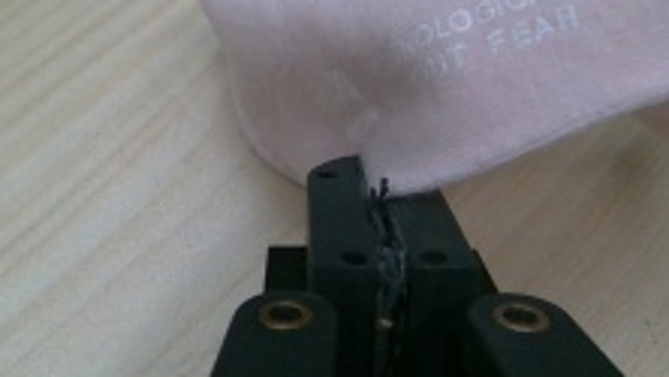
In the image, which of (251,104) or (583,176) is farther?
(583,176)

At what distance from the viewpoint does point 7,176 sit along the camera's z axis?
152mm

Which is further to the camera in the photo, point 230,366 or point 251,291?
point 251,291

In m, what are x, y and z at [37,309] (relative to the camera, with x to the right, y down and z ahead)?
(-0.064, 0.026, 0.138)

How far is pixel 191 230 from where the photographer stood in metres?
0.147

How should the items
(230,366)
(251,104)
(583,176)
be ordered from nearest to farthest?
(230,366), (251,104), (583,176)

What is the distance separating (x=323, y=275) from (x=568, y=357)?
0.028 metres

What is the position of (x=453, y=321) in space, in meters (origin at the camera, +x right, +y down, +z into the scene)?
(0.014, 0.016, 0.079)

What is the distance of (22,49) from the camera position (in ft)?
0.549

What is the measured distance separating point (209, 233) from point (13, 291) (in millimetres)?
44

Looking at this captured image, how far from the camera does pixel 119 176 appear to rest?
152 mm

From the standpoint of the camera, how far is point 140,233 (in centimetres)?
14.6

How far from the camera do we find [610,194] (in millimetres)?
153

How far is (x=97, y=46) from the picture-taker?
0.168 meters

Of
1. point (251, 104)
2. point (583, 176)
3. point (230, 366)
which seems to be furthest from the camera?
point (583, 176)

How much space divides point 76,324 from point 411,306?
0.088 m

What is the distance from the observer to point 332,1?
0.094 meters

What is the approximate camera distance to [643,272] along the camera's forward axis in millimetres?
145

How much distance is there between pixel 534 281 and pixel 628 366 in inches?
0.96

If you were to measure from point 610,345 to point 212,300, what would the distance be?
8.4 centimetres

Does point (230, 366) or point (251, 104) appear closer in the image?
point (230, 366)

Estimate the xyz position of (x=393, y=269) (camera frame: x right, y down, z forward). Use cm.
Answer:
(0.7, 1.0, 8.2)

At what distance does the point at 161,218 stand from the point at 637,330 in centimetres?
10.6
